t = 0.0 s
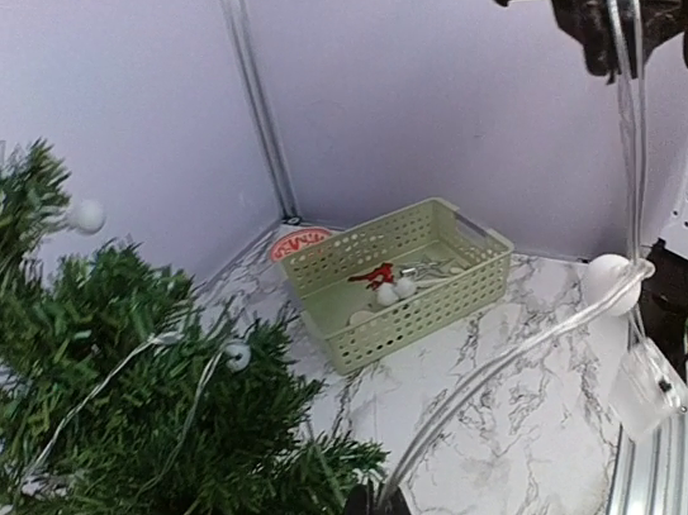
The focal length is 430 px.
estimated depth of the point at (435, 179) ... 0.768 m
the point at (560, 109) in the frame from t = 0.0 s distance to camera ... 0.575 m
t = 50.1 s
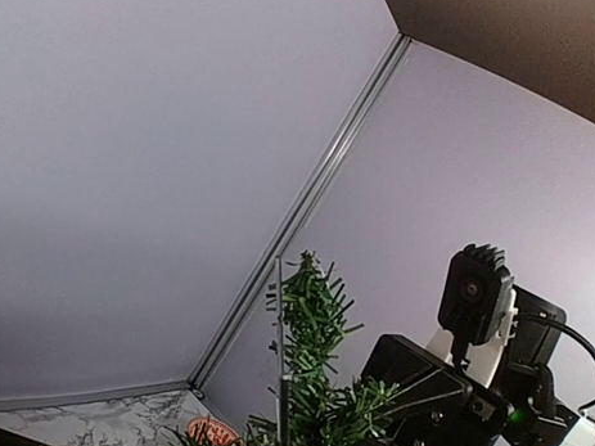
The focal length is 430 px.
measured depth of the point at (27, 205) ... 0.461 m
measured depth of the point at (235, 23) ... 0.574 m
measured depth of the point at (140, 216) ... 0.622 m
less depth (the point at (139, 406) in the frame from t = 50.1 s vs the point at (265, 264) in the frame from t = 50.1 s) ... the point at (139, 406) in the frame from t = 50.1 s
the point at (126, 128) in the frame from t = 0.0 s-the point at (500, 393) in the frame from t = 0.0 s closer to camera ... the point at (500, 393) in the frame from t = 0.0 s
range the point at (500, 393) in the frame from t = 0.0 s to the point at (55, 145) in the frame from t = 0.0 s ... 0.701 m
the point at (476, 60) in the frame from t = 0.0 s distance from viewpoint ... 0.603 m
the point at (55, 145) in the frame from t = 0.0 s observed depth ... 0.528 m
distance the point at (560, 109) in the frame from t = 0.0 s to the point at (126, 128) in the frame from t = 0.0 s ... 0.695 m
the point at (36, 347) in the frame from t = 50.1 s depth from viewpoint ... 0.564 m
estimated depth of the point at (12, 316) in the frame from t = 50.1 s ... 0.506 m
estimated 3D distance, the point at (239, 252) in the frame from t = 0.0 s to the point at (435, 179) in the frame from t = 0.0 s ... 0.429 m
